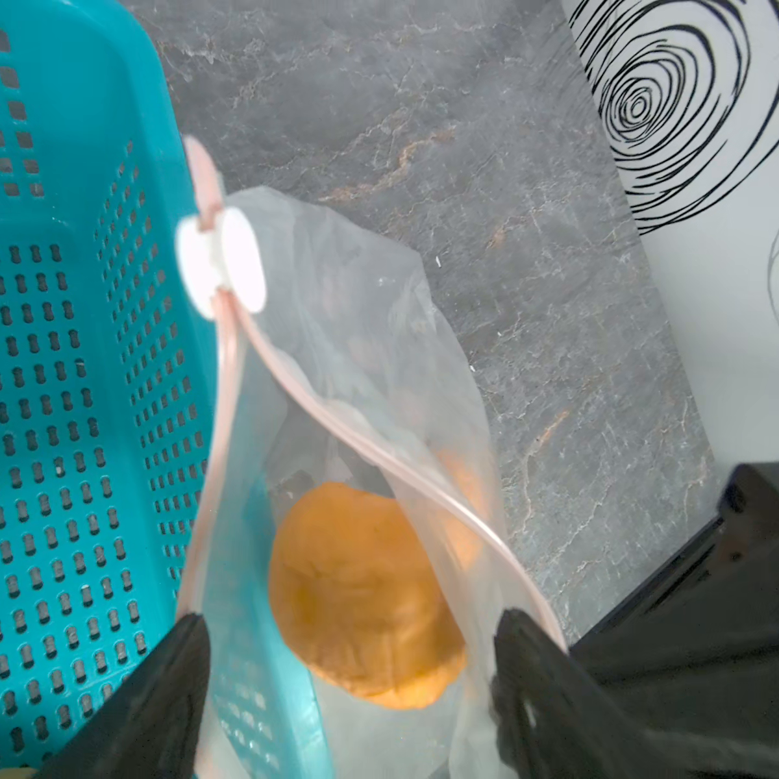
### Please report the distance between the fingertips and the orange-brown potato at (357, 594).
0.030 m.

